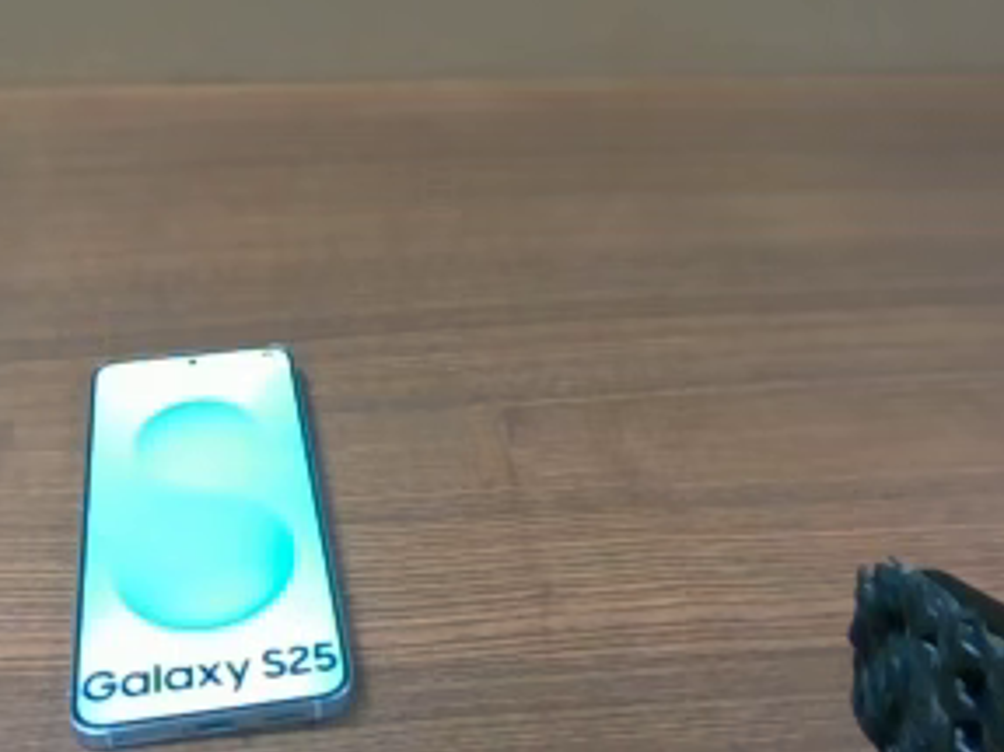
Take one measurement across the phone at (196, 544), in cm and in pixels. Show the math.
Real span ≈ 6.9 cm
Edge pixels: (80, 559), (327, 528)
Span in the image = √((327 - 80)² + (559 - 528)²) = 249 px
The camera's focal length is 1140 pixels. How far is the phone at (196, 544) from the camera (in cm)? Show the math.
Distance = focal length · real span / span in the image = 1140 · 6.9 / 249 = 31.6 cm
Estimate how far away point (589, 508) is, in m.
0.345
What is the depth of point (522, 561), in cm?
32.6
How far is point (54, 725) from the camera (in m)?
0.277
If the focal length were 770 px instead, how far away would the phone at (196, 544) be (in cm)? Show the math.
Distance = focal length · real span / span in the image = 770 · 6.9 / 249 = 21.3 cm
